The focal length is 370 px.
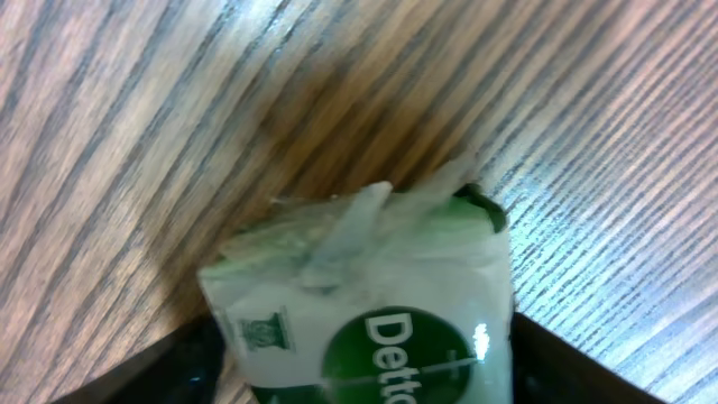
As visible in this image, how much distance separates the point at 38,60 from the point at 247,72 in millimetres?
43

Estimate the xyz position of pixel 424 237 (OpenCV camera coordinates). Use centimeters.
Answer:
(1.2, 0.6, 6.4)

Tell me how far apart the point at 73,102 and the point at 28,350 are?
0.237ft

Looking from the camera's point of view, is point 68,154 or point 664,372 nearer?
point 68,154

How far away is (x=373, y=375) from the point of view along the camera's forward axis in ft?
0.224

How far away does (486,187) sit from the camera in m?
0.083

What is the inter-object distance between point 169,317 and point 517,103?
0.100 metres

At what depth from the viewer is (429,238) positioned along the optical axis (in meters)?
0.063

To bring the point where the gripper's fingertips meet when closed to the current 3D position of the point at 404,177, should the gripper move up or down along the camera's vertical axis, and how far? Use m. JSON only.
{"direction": "up", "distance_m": 0.040}

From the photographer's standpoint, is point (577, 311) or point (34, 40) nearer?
point (34, 40)

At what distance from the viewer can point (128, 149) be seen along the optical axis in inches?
3.16

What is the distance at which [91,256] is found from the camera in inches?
3.51

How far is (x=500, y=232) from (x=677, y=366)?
8.5 centimetres

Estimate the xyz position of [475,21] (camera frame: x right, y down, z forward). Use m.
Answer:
(0.024, -0.035, 0.072)

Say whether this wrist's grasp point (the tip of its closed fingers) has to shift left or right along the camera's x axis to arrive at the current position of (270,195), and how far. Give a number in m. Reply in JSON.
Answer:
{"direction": "left", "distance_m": 0.019}

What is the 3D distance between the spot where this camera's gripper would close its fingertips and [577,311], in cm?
5.9

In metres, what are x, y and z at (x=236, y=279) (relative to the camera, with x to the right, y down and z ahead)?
(-0.022, 0.015, 0.067)

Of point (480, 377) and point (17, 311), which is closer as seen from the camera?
point (480, 377)

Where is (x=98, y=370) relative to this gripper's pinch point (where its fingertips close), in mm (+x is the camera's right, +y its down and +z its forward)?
(-72, 13, 7)

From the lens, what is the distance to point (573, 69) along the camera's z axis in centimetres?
7.5

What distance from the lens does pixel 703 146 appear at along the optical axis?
8.1cm

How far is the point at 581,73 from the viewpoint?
0.075 meters

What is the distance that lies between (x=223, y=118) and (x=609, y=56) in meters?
0.082

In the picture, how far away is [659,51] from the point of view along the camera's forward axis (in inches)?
2.90
